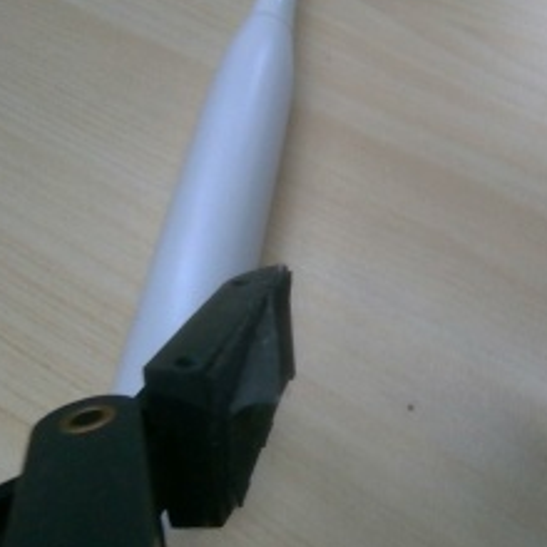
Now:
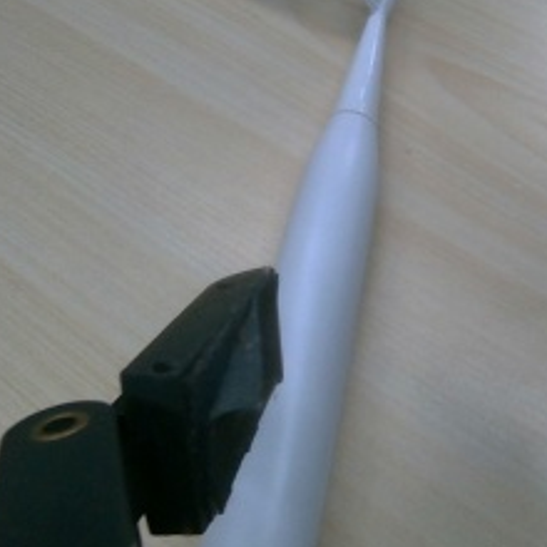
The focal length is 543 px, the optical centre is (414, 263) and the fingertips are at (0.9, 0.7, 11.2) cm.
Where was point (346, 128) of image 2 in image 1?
[259, 31]
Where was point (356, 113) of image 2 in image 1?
[271, 16]
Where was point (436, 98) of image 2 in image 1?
[355, 10]
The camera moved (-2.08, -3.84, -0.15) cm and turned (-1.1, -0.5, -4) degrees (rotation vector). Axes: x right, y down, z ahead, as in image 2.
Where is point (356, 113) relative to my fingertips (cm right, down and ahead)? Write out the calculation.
Match in image 1: (271, 16)
Lens distortion: small
Corrected for the turn = (271, 16) rotated by (1.1, 0.5, 4) degrees = (293, -5)
Parallax in y = -5 − 113 = -118 px
Pixels from centre = -5 − 263 = -268 px
Depth = (focal length × move down − pixels from centre × move ahead) / parallax = (543 × (-3.84) − (-268) × (-0.15)) / (-118) = (-2085.12 − 40.2) / (-118) = -2125.32 / (-118) = 18.0 cm
Right of the camera = (x − centre x) × depth / focal length = (356 − 414) × 18.0 / 543 = -1.9 cm
Down from the camera = (y − centre y) × depth / focal length = (113 − 263) × 18.0 / 543 = -5.0 cm
Offset = (right, down, depth) − fingertips = (-1.9, -5.0, 18.0) − (0.9, 0.7, 11.2) = (-2.8, -5.7, 6.8) cm
Between the fingers? no
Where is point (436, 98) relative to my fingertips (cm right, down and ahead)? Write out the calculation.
Match in image 1: (355, 10)
Lens distortion: small
Corrected for the turn = (355, 10) rotated by (1.1, 0.5, 4) degrees = (378, -6)
Parallax in y = -6 − 98 = -104 px
Pixels from centre = -6 − 263 = -269 px
Depth = (focal length × move down − pixels from centre × move ahead) / parallax = (543 × (-3.84) − (-269) × (-0.15)) / (-104) = (-2085.12 − 40.35) / (-104) = -2125.47 / (-104) = 20.4 cm
Right of the camera = (x − centre x) × depth / focal length = (436 − 414) × 20.4 / 543 = 0.8 cm
Down from the camera = (y − centre y) × depth / focal length = (98 − 263) × 20.4 / 543 = -6.2 cm
Offset = (right, down, depth) − fingertips = (0.8, -6.2, 20.4) − (0.9, 0.7, 11.2) = (-0.1, -6.9, 9.2) cm
Between the fingers? no
